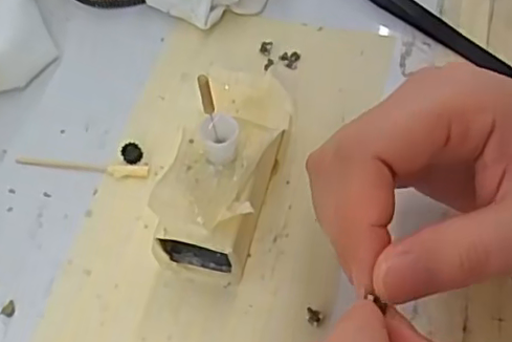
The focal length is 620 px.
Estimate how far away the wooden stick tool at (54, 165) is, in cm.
27.3
